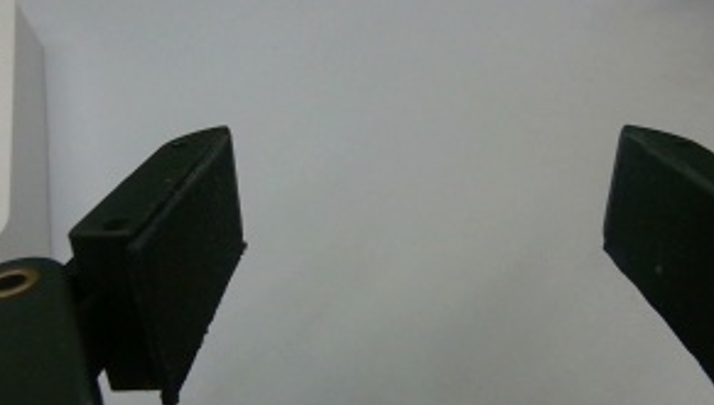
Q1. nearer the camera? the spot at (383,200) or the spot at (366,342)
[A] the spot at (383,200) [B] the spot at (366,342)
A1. B

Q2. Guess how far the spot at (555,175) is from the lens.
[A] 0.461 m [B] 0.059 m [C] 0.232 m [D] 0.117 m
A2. C

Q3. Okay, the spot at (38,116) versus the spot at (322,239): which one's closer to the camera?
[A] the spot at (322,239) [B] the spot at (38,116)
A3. A

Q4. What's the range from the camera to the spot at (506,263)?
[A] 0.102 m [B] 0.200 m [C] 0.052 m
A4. B

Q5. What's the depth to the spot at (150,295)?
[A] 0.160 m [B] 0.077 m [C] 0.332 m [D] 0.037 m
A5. B

